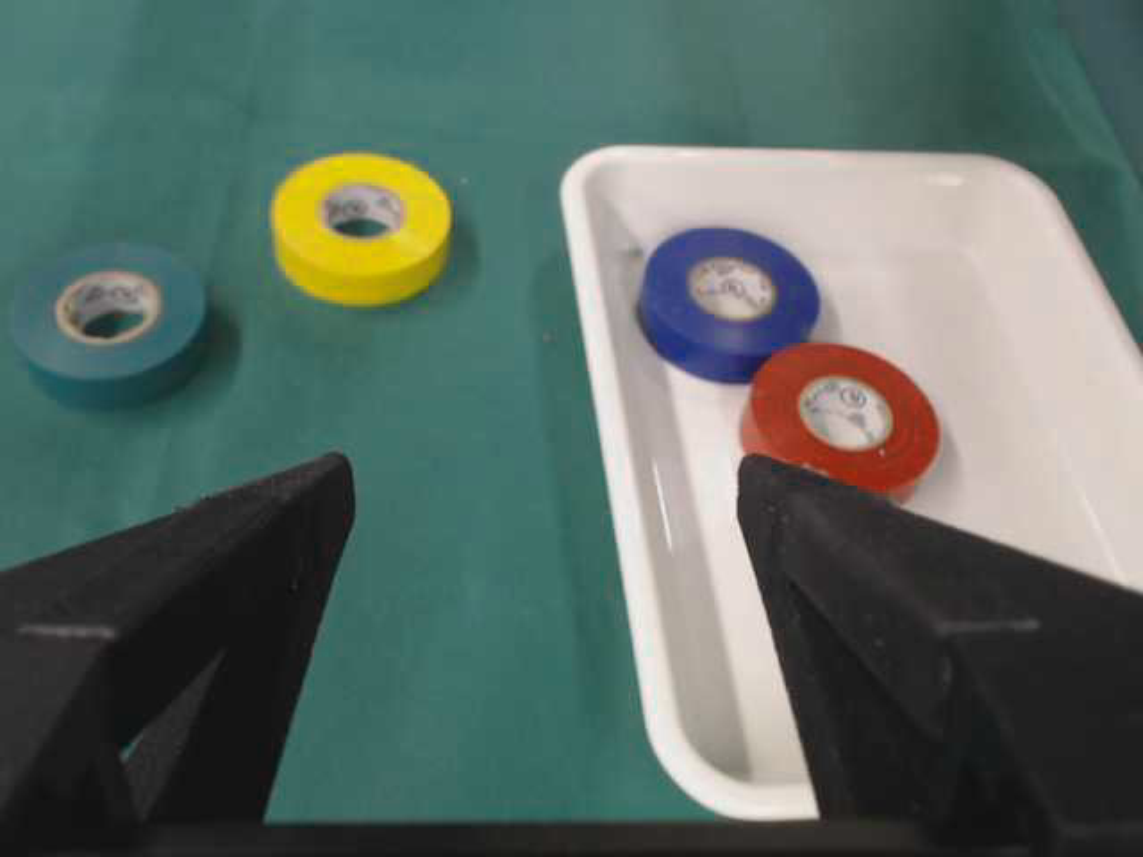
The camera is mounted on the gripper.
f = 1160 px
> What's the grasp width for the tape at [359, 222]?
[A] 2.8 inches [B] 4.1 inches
[A] 2.8 inches
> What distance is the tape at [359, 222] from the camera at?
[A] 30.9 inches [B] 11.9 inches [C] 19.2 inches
[C] 19.2 inches
